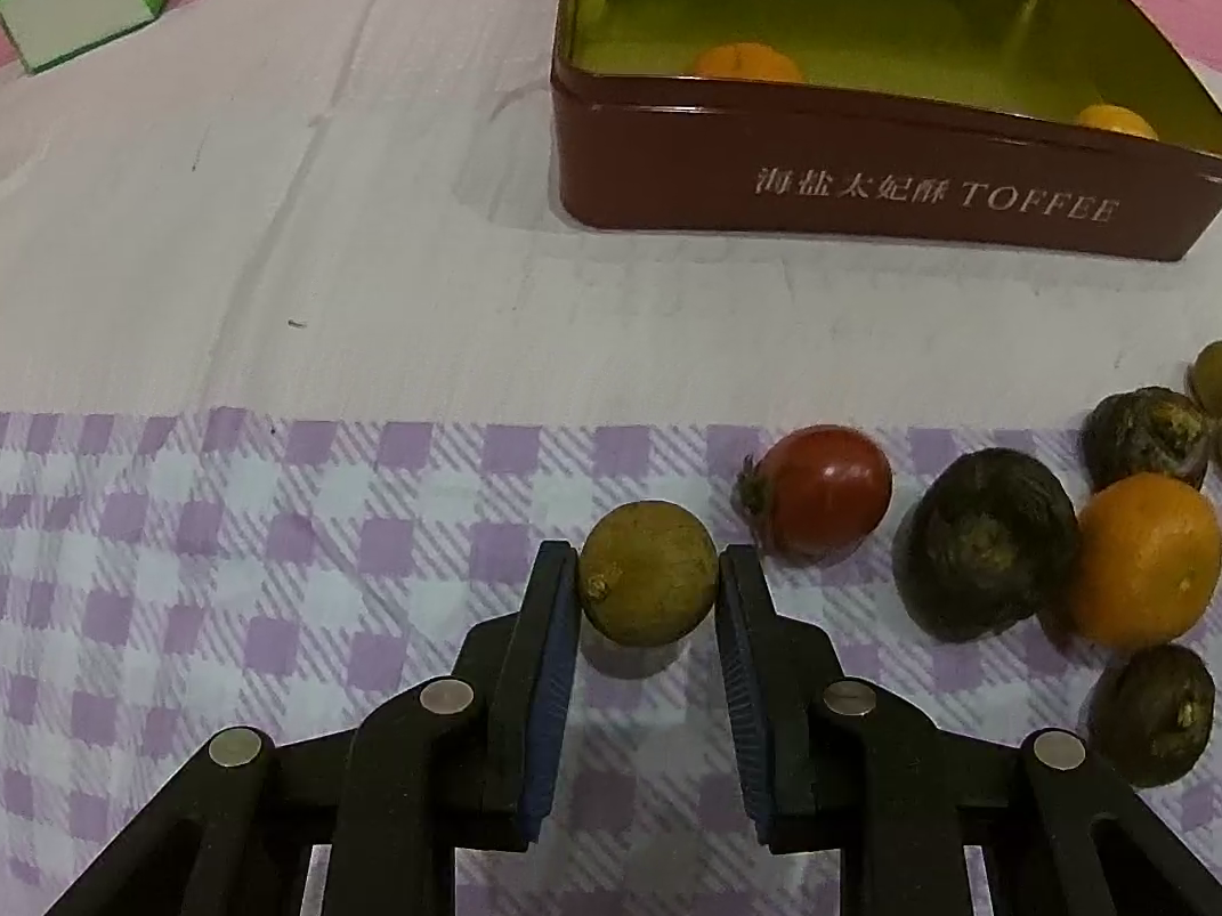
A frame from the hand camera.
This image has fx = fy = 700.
Does a 4 cm opening suffice to grasp the small yellow-green round fruit at (649, 557) across its width?
A) Yes B) No
=> A)
Distance between the small yellow-green round fruit at (649, 557) and the brownish-green fruit at (1150, 712) please
A) 11.9 cm B) 5.6 cm
=> A)
Estimate the distance between the camera and the small yellow-green round fruit at (649, 557).
A) 5.4 cm B) 11.1 cm
=> B)
Give me the range from the camera to the brownish-green fruit at (1150, 712).
A) 7.8 cm B) 11.1 cm
=> B)
